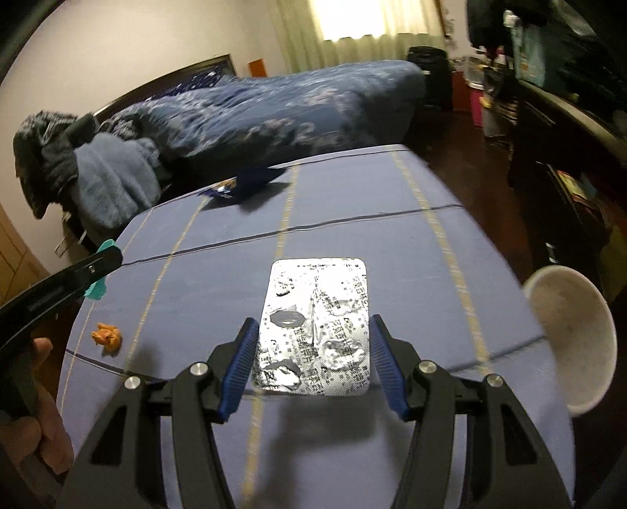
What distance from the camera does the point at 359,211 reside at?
25.6cm

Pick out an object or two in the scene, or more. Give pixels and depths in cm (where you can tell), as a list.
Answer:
- orange crumpled scrap (105, 336)
- white paper cup (572, 336)
- teal tray (96, 292)
- used silver blister pack (315, 325): 11.9 cm

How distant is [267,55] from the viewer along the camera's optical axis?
228.8 centimetres

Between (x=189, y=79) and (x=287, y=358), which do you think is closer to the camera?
(x=287, y=358)

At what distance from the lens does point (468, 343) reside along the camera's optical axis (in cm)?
13.7

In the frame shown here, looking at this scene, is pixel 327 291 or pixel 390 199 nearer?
pixel 327 291

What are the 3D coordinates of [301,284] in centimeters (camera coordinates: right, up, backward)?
(-0.7, -1.4, -13.7)

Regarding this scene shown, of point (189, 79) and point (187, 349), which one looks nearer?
point (187, 349)

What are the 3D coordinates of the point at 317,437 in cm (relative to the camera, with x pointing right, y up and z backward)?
(0.2, -10.9, -12.0)

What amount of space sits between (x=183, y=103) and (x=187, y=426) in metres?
0.96

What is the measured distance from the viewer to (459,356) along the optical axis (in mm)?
133

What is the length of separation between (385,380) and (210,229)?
287 mm

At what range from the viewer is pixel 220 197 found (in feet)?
1.17

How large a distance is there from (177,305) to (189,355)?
0.06 meters

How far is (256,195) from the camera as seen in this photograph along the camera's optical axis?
0.33 meters

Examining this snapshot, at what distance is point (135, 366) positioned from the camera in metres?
0.17

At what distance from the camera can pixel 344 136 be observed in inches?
17.39

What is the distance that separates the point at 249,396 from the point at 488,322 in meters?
0.18
